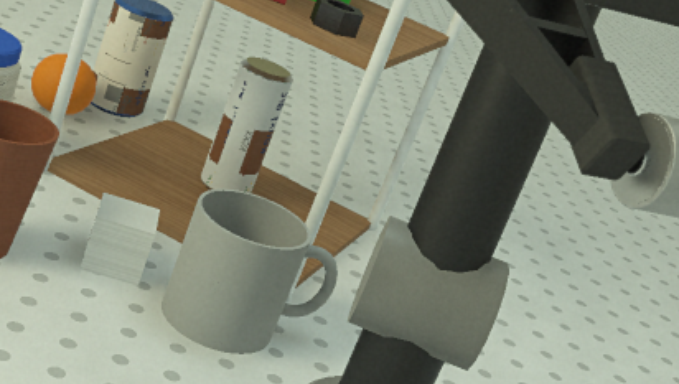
What depth does the camera see the point at (35, 338) at? Reply in plain English.
=> Relative to the camera, the point at (35, 338) sits at a depth of 73.3 centimeters.
What's the depth to the nut at (337, 17)? Reply in plain English.
=> The camera sees the nut at (337, 17) at a depth of 88.8 centimeters.
Please identify which of the can at (246, 126) and the point at (188, 126) is nearest the camera. Reply in plain English.
=> Depth-wise, of the can at (246, 126) and the point at (188, 126), the nearer is the can at (246, 126).
Check which of the point at (358, 309) and the point at (264, 101) is farther from the camera. Reply in plain English.
=> Between the point at (358, 309) and the point at (264, 101), the greater distance from the camera belongs to the point at (264, 101).
Please tell me whether the point at (373, 383) or the point at (346, 340) is farther from the camera. Reply in plain English.
=> For the point at (373, 383) versus the point at (346, 340), the deeper object is the point at (346, 340).
What's the length of the vector from the can at (246, 126) to the nut at (337, 17)? Reply in plain English.
=> In the real scene, the can at (246, 126) and the nut at (337, 17) are separated by 18.0 centimeters, point to point.
